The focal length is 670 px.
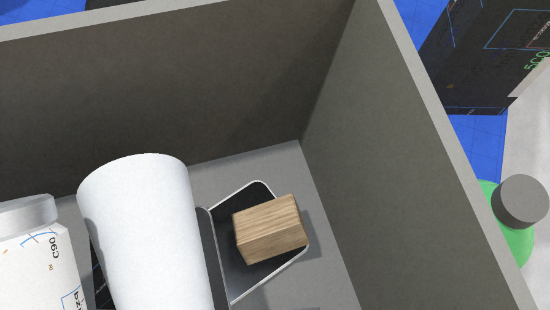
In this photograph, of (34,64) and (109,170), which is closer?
(34,64)

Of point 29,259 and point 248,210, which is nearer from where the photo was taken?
point 29,259

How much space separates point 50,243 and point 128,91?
0.403 feet

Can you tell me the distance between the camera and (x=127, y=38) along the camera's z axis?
14.33 inches

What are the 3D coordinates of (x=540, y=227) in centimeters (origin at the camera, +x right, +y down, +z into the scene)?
(57.4, 15.6, 145.3)

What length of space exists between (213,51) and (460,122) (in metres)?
0.30

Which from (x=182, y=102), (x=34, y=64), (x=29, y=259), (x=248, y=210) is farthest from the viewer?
(x=248, y=210)

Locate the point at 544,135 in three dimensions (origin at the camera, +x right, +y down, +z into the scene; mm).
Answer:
(621, -46, 1552)

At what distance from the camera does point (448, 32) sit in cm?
52.3

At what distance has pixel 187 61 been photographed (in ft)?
1.33

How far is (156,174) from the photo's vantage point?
15.40 inches

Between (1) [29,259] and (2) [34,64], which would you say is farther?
(2) [34,64]

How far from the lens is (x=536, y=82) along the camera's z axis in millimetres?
1611

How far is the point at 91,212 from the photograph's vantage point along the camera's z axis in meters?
0.39

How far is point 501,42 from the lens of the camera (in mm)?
508

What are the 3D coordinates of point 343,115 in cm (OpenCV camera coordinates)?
(4.7, -2.7, 46.6)

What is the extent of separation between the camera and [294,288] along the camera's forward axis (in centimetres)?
52.5

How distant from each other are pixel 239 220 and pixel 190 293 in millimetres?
145

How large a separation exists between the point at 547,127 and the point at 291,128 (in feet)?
3.90

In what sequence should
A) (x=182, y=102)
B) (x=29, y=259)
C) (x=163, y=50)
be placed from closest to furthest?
1. (x=29, y=259)
2. (x=163, y=50)
3. (x=182, y=102)

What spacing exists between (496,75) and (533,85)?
3.747 feet

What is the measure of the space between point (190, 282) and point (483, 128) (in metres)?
0.36

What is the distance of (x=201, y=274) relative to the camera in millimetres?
376
